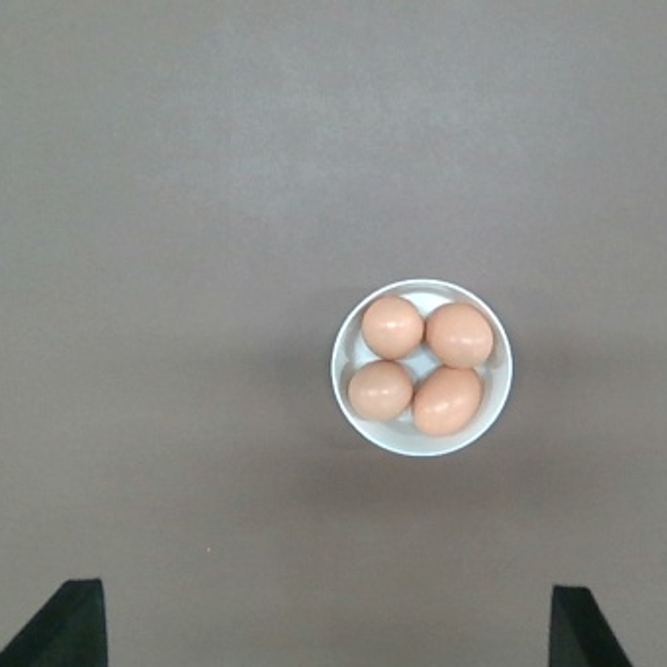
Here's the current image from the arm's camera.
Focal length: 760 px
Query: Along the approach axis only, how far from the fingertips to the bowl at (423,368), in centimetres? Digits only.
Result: 36.6
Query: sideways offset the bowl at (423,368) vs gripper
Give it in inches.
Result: 1.6 to the right
